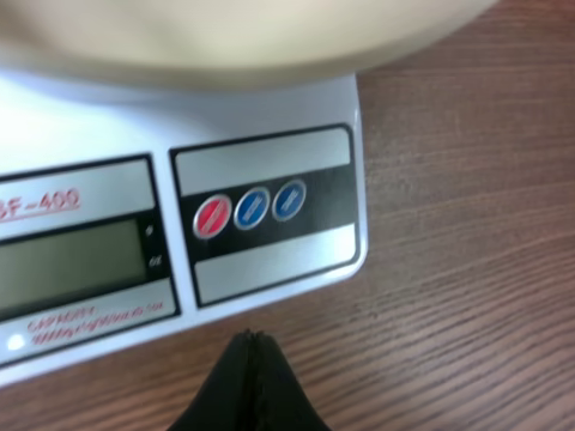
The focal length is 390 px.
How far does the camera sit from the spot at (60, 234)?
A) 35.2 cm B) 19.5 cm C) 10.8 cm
C)
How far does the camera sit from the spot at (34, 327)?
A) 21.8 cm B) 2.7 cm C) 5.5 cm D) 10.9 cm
D)
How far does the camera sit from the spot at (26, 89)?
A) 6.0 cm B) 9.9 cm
B)
